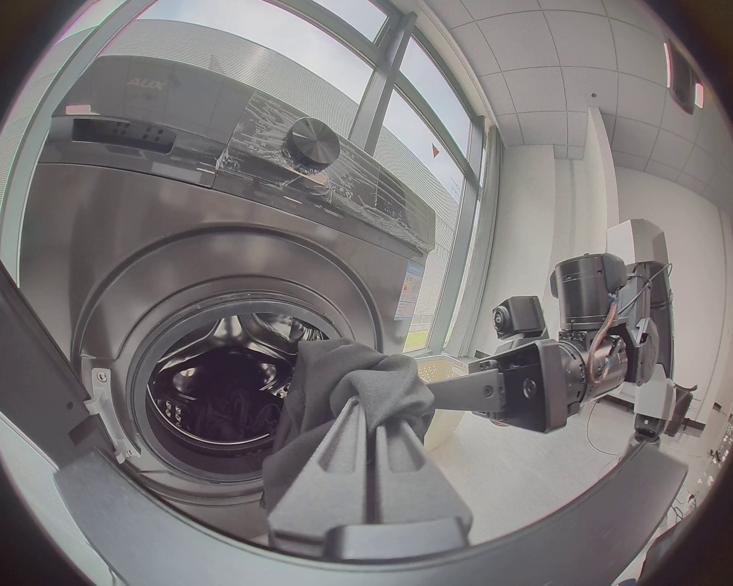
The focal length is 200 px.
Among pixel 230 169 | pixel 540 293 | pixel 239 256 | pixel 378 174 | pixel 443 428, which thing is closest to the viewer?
pixel 230 169

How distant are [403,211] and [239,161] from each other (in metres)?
0.24

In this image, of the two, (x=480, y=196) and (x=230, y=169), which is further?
(x=480, y=196)

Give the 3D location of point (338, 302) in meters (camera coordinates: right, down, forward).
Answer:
(-0.039, 0.014, 0.278)

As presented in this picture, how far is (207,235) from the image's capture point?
149mm

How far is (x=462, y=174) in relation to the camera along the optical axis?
1.76 m

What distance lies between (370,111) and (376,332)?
112.6cm

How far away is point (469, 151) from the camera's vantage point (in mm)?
1786

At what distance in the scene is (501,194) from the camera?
1956mm

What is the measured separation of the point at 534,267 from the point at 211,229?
2.52 meters

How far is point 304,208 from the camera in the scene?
200 millimetres

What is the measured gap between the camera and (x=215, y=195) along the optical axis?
5.49 inches

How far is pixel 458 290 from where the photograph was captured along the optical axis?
1.87 metres

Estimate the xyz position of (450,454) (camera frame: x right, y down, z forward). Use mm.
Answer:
(381, 725, 689)

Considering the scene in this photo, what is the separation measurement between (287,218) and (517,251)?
8.024 ft

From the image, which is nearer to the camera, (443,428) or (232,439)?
(232,439)

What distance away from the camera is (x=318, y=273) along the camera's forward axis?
0.801ft
